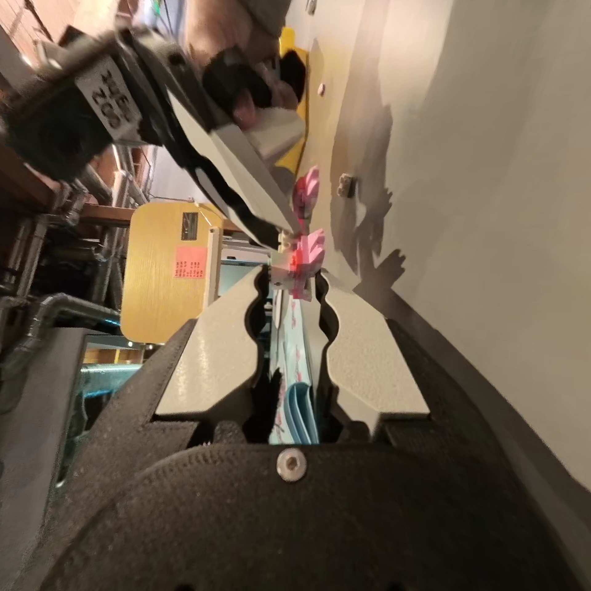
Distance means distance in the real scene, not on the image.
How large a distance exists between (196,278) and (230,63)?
1.650 ft

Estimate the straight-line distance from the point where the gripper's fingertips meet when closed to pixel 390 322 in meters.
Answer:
0.073

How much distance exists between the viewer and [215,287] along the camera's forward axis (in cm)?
57.5

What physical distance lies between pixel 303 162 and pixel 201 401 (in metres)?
0.413

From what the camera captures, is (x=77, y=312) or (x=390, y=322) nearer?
(x=390, y=322)

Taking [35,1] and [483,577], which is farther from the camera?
[35,1]

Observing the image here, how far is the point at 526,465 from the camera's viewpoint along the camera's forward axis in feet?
0.214

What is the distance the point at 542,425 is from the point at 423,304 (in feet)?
0.179

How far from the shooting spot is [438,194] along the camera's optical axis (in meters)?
0.103

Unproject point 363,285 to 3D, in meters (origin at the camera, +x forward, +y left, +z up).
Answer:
(0.165, -0.045, 0.007)

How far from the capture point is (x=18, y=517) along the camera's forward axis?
6.911 feet

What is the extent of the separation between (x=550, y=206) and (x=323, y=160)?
10.28 inches

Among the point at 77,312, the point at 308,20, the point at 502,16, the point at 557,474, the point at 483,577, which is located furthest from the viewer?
the point at 77,312

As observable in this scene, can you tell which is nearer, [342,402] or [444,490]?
[444,490]

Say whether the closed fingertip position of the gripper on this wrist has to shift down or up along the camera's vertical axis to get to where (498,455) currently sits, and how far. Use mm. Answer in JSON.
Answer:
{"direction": "down", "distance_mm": 51}

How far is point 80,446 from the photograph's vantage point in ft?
9.688

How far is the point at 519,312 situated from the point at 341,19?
0.342 meters

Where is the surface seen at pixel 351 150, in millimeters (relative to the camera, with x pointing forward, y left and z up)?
(204, -46, 119)

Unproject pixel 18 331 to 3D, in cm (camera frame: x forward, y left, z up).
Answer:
(237.3, 264.7, -34.3)

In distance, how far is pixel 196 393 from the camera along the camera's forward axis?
0.222ft

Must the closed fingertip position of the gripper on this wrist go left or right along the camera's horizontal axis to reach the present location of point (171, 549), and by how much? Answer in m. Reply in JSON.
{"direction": "left", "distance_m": 0.020}

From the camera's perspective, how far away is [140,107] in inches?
7.17

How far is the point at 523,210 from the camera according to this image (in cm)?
7.1

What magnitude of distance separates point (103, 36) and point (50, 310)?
3.178 m

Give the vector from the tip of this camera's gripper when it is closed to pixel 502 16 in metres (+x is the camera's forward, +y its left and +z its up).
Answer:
(-0.072, -0.067, 0.075)

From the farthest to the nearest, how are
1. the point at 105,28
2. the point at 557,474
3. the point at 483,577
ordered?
1. the point at 105,28
2. the point at 557,474
3. the point at 483,577

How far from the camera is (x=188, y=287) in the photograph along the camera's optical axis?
1.916 feet
